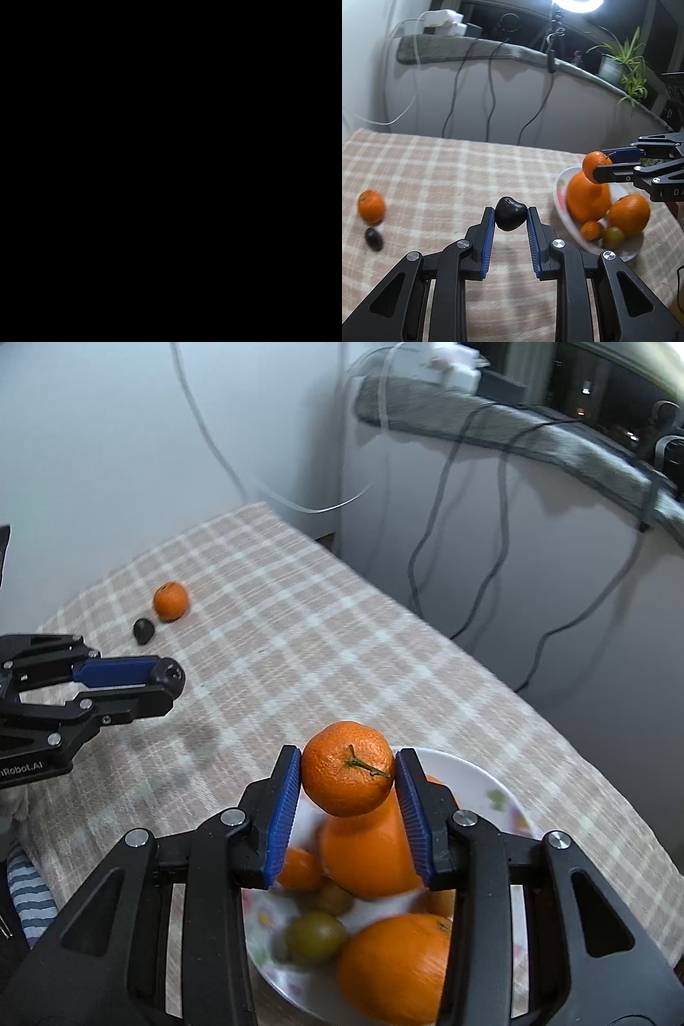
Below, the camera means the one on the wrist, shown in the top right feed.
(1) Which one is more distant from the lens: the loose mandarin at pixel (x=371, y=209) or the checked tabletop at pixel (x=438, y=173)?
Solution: checked tabletop
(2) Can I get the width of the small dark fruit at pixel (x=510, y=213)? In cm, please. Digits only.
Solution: 2.4
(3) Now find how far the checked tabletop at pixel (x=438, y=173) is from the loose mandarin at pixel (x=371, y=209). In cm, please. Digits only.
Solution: 11.5
